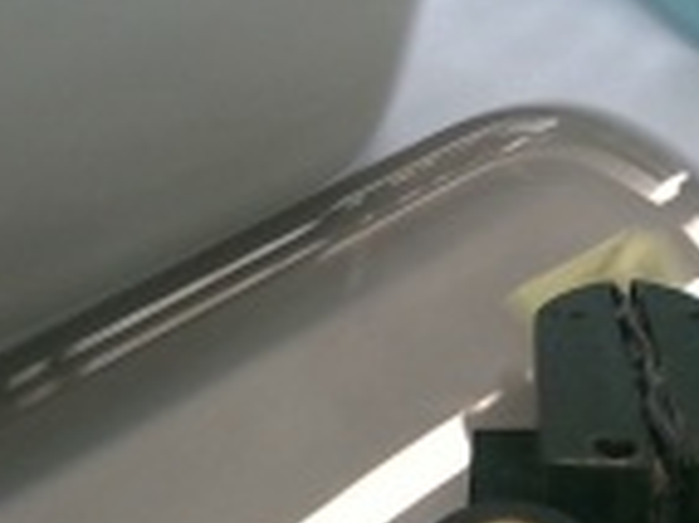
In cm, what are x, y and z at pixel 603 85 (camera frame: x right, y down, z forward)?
(5.8, -4.0, 23.6)

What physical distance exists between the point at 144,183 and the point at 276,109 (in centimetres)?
2.4

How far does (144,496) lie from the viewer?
0.551 feet

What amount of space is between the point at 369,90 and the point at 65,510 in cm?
8.5

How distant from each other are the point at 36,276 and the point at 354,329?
0.053 m

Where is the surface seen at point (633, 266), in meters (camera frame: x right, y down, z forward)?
(0.056, 0.001, 0.204)

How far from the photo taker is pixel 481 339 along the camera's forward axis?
19.1cm

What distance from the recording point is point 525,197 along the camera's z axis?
21.1 cm

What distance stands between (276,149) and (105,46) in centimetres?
4.9

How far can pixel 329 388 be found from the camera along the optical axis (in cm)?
18.2

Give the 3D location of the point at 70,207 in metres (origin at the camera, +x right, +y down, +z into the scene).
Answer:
(-0.038, -0.007, 0.159)

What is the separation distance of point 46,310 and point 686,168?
0.130 metres

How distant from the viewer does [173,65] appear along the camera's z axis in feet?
0.490

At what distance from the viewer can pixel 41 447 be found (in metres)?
0.171

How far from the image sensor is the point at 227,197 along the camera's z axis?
0.605 feet

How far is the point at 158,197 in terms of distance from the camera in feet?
0.562

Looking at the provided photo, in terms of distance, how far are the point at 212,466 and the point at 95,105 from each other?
6.0 cm

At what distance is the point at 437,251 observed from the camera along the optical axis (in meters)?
0.201
